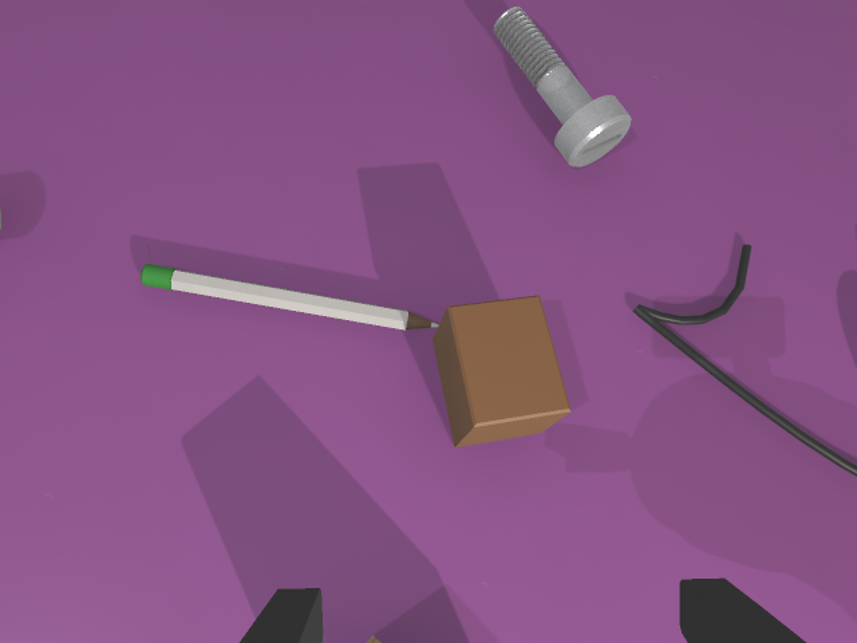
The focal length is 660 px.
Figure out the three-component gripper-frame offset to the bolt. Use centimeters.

5.8 cm right / 14.3 cm up / 25.1 cm forward

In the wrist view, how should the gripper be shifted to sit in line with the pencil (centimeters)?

7.7 cm left / 3.9 cm up

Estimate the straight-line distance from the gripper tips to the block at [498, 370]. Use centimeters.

16.2 cm

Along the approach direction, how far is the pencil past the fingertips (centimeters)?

19.6 cm

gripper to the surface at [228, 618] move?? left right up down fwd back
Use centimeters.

8.8 cm left / 8.1 cm down / 14.4 cm forward

